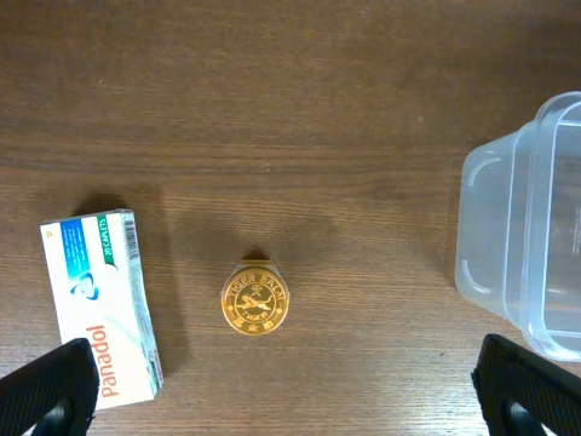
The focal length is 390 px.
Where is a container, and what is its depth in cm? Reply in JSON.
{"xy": [568, 246], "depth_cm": 29.5}
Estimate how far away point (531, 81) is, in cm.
29.4
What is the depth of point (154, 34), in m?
0.274
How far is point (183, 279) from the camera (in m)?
0.275
